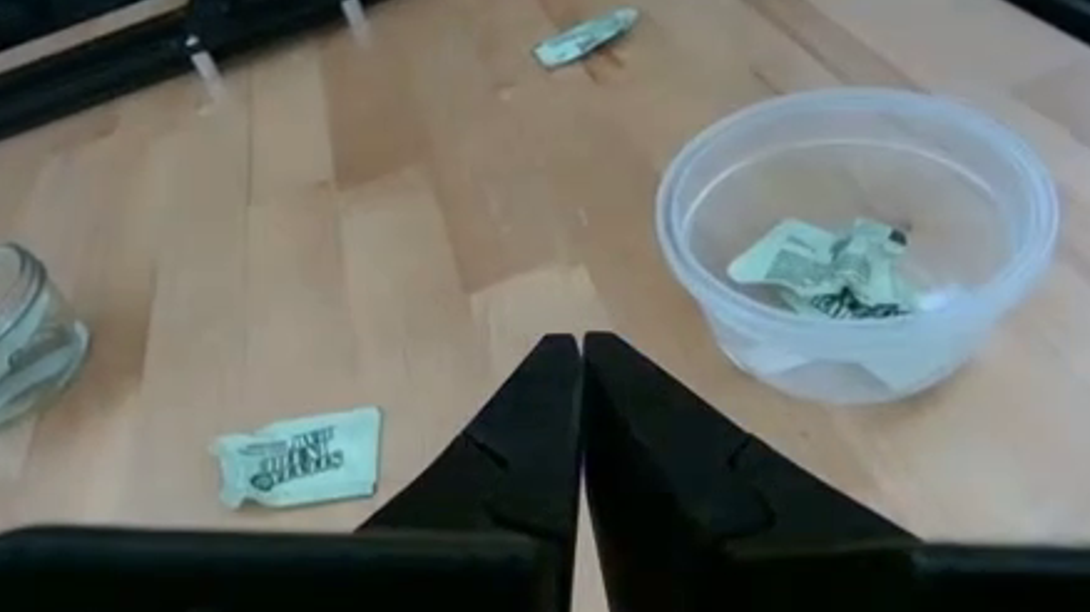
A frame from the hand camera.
Looking at the green packet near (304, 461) and the round plastic container near (829, 157), the one that is larger in real life is the round plastic container.
Vertical direction of the round plastic container near (829, 157) from the green packet in the frame: up
The side of the image the round plastic container near (829, 157) must move toward to reach the green packet is the left.
